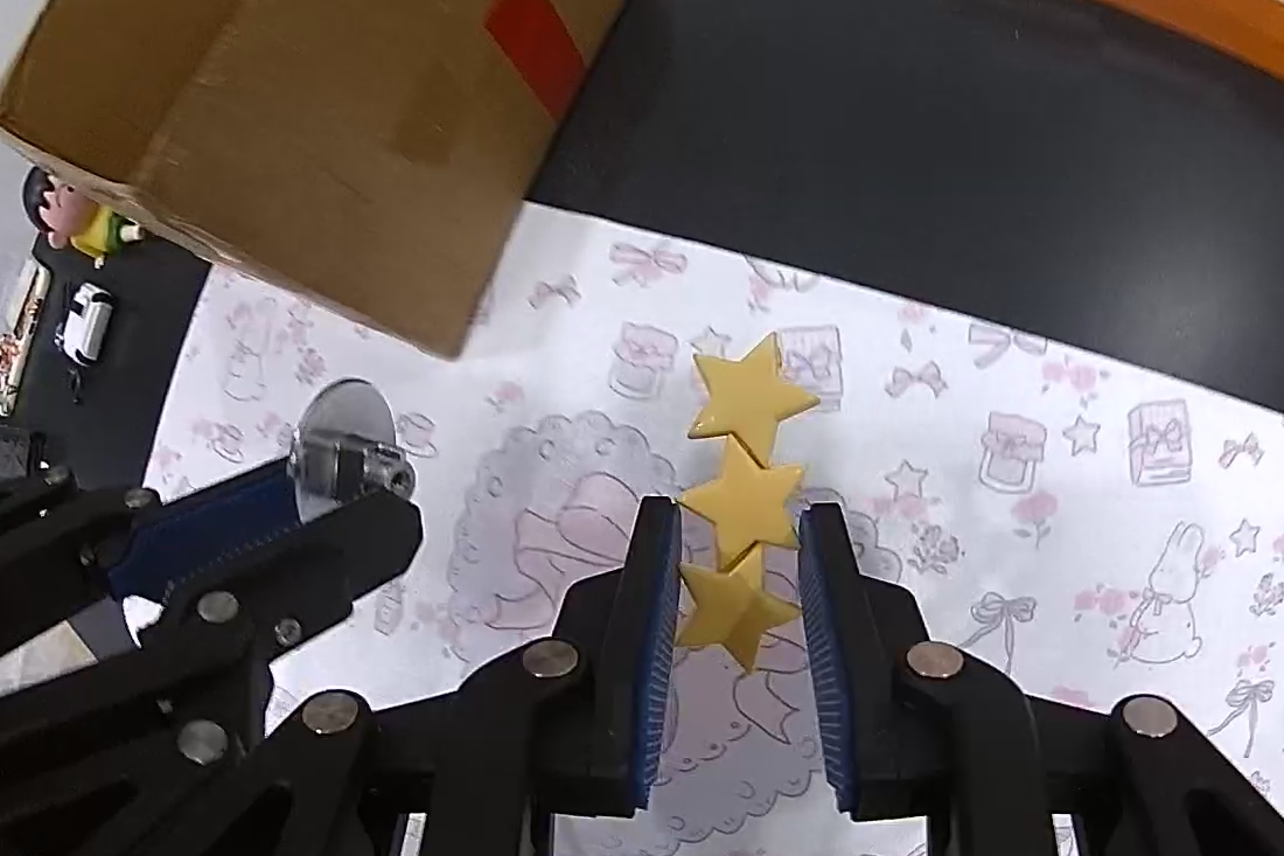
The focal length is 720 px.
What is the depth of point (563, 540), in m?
0.35
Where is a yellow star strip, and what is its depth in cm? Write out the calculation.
Pixel: (751, 397)
Opposite edges: (734, 438), (773, 334)
Size in the image = sqrt((773 - 734)^2 + (438 - 334)^2) = 111 px
Actual size: about 2.0 cm
Depth = focal length * actual size / size in the image = 720 * 2.0 / 111 = 13.0 cm
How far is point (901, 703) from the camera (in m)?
0.07
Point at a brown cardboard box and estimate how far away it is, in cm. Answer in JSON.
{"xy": [322, 39], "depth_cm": 21.6}
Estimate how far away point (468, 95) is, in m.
0.31
